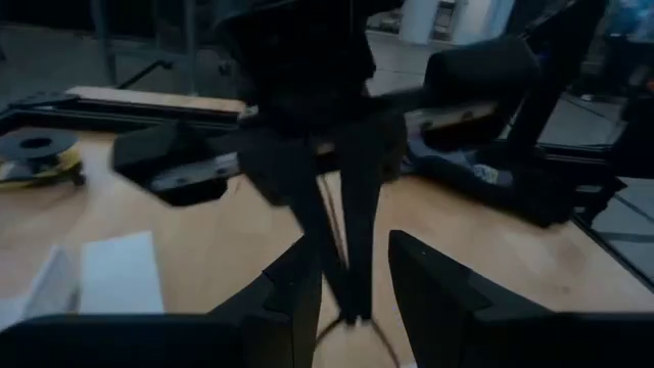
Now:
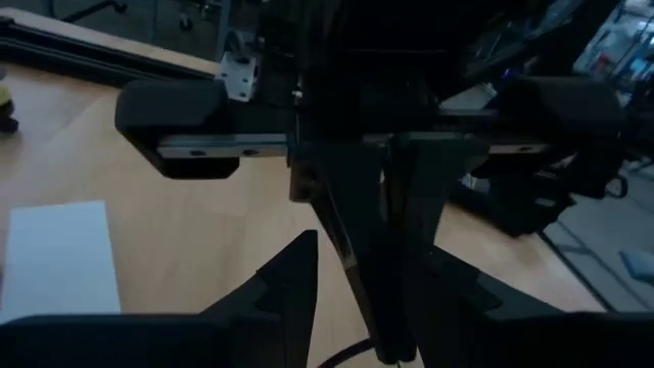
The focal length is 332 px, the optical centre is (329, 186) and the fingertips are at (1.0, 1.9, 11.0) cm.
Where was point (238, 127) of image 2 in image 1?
[212, 152]
